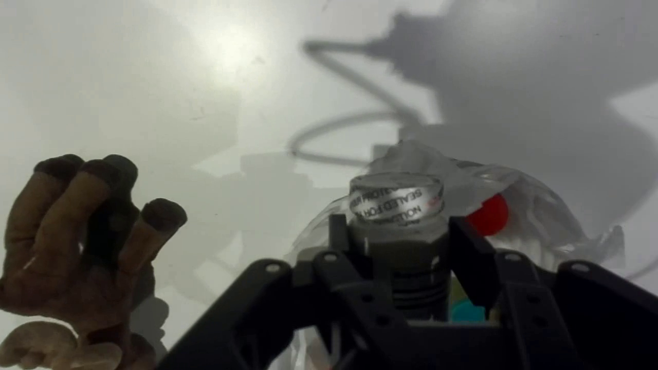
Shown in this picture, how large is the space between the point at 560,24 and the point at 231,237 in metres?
0.328

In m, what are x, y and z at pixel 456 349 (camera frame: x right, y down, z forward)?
(0.029, 0.038, 0.088)

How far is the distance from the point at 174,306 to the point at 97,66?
23.4 cm

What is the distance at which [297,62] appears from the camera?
0.992ft

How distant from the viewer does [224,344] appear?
8.7cm

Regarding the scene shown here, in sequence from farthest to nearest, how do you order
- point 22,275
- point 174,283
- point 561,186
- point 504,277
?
point 174,283 > point 561,186 > point 22,275 > point 504,277

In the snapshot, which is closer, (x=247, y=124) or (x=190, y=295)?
(x=247, y=124)

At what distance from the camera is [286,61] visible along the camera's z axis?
302 millimetres

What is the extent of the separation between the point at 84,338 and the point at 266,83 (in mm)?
262

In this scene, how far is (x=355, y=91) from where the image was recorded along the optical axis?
0.310 m

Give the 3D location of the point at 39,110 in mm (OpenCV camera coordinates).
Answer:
(-243, -64, 315)

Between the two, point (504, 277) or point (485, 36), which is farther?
point (485, 36)

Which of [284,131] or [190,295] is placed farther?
[190,295]

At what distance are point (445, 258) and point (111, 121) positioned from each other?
0.297 meters

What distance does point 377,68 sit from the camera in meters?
0.304

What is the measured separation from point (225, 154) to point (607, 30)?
32.3cm

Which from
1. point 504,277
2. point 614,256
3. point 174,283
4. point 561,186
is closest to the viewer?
point 504,277

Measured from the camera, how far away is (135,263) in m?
0.334

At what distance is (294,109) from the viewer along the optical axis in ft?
1.034

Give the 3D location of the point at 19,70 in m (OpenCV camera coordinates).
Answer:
(-0.251, -0.094, 0.304)

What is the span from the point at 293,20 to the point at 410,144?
0.136 meters

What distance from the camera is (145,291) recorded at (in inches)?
14.74

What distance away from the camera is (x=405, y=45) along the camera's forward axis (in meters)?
0.298
